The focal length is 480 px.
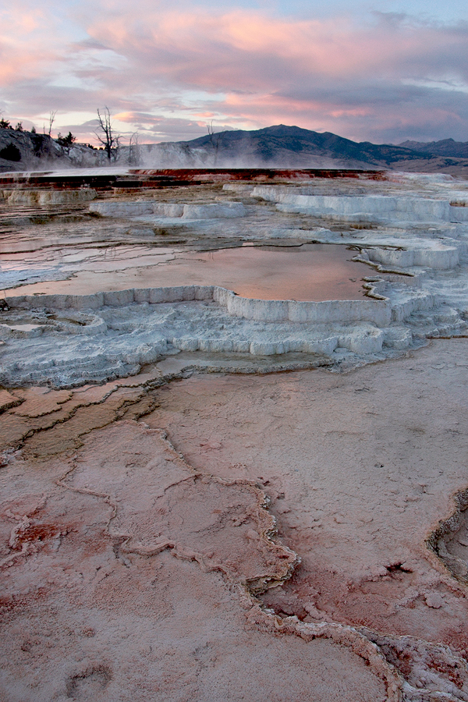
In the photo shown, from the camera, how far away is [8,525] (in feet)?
7.80

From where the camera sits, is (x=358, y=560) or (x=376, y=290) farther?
(x=376, y=290)

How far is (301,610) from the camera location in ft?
6.36

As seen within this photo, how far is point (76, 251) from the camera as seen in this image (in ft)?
25.8

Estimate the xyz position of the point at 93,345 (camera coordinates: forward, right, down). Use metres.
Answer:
(4.40, -1.30, -0.05)

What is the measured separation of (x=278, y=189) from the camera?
13219mm

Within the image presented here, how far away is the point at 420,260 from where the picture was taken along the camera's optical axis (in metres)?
7.16

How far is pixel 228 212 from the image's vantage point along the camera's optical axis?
11.1 m

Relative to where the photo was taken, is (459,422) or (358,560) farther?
(459,422)

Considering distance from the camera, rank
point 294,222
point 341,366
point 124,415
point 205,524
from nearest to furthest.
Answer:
point 205,524, point 124,415, point 341,366, point 294,222

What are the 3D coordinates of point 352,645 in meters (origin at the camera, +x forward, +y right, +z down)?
(1.76, 0.43, 1.08)

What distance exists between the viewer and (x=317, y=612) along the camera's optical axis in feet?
6.28

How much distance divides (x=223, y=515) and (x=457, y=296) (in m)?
4.71

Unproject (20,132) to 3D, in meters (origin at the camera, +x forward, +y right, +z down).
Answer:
(31.92, -14.24, -14.56)

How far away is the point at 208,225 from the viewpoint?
32.8 feet

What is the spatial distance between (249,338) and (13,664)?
10.7ft

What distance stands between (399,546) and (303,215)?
956cm

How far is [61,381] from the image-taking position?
3.87 metres

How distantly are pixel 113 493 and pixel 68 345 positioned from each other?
6.97 ft

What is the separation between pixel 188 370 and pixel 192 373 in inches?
1.9

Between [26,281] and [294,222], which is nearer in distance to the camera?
[26,281]

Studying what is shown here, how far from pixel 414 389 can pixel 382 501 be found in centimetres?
150

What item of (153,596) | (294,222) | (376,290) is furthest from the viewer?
(294,222)
